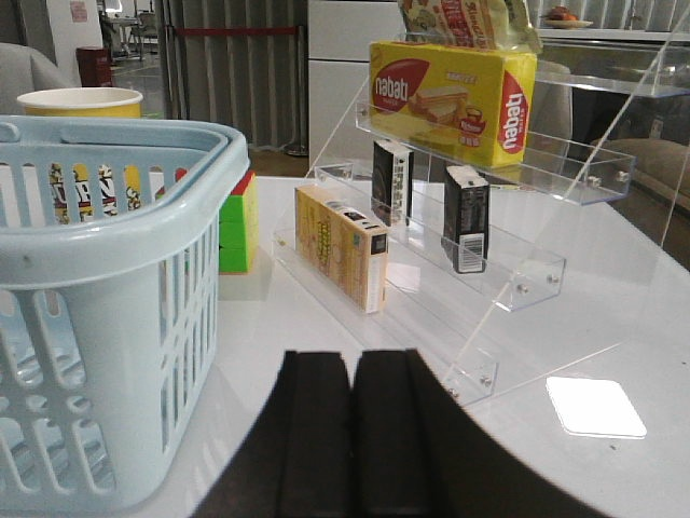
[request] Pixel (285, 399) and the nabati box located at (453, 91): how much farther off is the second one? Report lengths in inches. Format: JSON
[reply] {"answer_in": 14.8}
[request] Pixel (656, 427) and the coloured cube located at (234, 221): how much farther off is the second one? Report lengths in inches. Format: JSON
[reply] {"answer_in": 6.8}
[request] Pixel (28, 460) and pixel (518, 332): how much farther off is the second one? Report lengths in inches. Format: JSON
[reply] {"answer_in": 8.2}
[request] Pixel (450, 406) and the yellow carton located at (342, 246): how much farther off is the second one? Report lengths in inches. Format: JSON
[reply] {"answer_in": 16.6}
